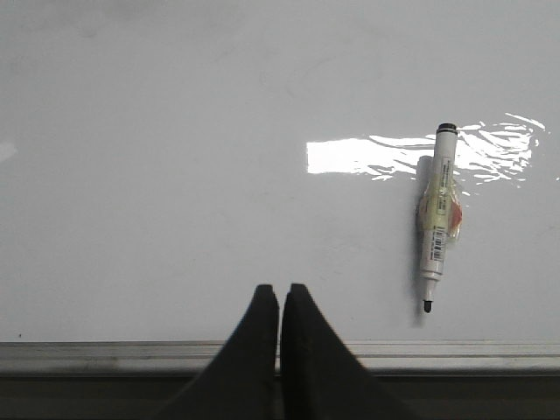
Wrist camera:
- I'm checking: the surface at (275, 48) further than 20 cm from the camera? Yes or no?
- yes
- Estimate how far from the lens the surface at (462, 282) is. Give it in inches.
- ~12.1 in
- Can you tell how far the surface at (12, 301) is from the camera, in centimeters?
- ~30.2 cm
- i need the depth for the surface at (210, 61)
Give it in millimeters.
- ~383 mm
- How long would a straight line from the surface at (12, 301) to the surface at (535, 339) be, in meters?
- ~0.359 m
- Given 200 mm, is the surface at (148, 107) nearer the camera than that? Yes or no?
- no
